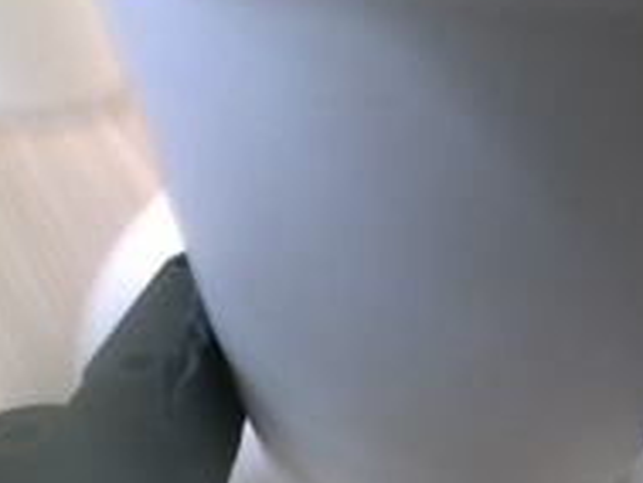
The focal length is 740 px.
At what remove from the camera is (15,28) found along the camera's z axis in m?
0.166

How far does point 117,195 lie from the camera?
0.169 m

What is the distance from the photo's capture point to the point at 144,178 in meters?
0.172

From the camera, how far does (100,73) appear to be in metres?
0.182

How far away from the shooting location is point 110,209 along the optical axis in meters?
0.167

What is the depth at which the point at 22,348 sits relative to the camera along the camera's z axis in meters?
0.145

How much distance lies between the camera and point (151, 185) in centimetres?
17.1

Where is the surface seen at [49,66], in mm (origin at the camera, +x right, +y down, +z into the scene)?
(-62, -40, 175)

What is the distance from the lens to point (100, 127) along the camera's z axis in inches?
7.22

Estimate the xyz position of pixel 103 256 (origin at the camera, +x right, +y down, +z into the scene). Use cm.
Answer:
(-4.5, 0.3, 15.8)

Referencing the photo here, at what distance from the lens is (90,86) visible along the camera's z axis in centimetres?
18.3
